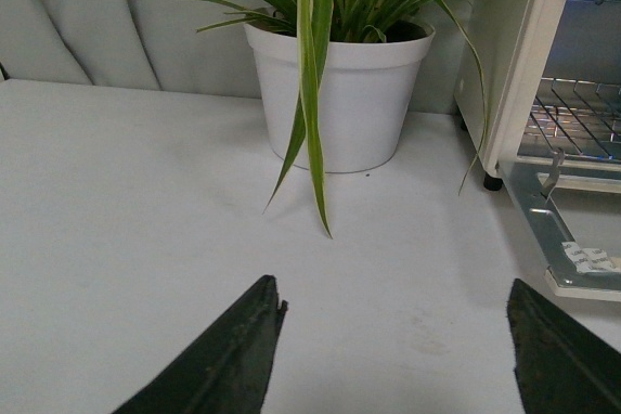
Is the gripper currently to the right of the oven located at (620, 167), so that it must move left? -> nope
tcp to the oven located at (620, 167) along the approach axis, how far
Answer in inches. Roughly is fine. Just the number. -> 10
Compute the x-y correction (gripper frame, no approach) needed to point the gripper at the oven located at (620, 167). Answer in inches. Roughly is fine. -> 9 to the right; 3 down
